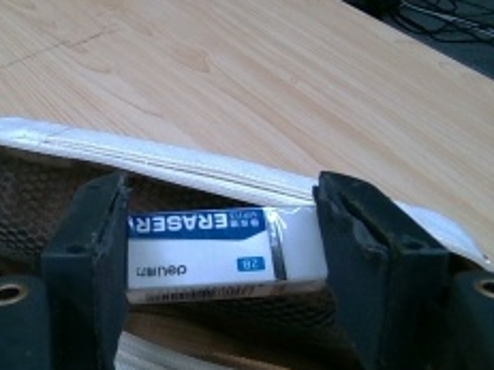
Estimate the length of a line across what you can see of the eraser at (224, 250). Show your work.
Real span ≈ 1.9 cm
Edges: (223, 210), (227, 298)
Span in the image = √((227 - 223)² + (298 - 210)²) = 88 px
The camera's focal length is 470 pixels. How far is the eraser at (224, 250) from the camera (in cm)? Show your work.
Depth = focal length · real span / span in the image = 470 · 1.9 / 88 = 10.1 cm
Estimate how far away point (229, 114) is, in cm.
33.3
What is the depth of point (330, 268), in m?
0.095
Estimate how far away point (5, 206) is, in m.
0.179
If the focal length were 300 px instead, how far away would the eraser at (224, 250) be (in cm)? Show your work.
Depth = focal length · real span / span in the image = 300 · 1.9 / 88 = 6.5 cm
